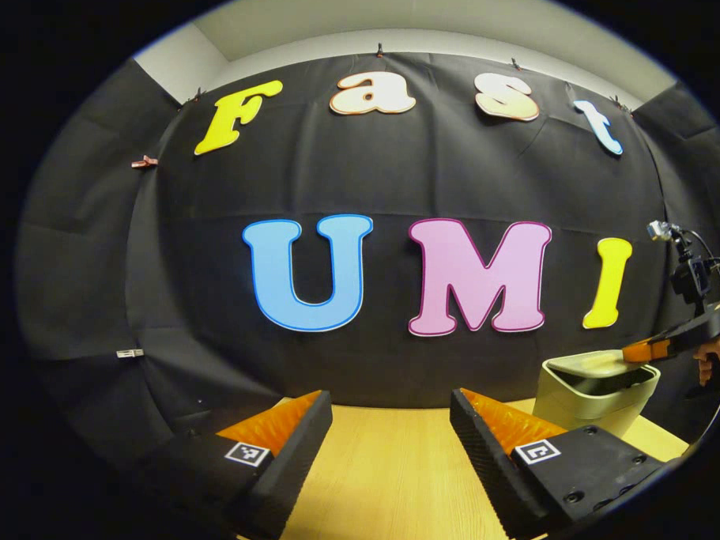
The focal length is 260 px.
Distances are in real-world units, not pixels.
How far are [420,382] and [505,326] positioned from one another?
0.284m

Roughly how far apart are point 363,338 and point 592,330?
2.271ft

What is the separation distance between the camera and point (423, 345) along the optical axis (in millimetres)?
580

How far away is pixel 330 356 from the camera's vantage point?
2.045ft

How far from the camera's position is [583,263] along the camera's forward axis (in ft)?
1.616

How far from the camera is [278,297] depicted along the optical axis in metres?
0.596

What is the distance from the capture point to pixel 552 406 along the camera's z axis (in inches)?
11.14

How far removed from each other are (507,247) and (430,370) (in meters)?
0.404

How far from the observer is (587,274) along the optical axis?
49.3cm

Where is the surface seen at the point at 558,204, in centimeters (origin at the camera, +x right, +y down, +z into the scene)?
(51.7, -21.0, 50.0)

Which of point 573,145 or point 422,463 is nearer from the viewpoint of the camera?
point 422,463

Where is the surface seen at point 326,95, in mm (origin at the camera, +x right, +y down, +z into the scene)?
(-116, -588, 579)

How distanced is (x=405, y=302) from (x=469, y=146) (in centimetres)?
47.8

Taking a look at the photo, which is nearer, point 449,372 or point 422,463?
point 422,463

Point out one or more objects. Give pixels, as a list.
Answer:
- wooden table (385, 479)
- pale garbage bin (590, 401)

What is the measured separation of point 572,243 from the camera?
19.50 inches

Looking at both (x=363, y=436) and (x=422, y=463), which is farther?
(x=363, y=436)

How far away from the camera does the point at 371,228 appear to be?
0.562 meters
